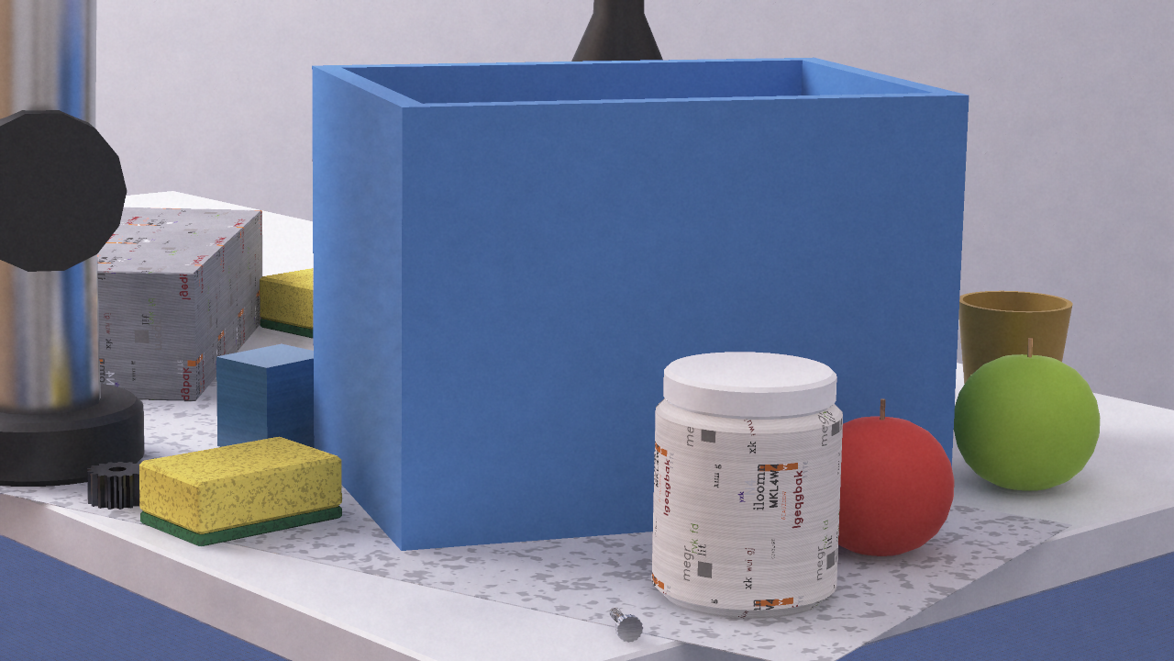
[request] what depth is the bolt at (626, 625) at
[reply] 114cm
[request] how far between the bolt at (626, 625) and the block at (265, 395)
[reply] 37cm
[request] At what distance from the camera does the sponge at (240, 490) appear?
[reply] 128cm
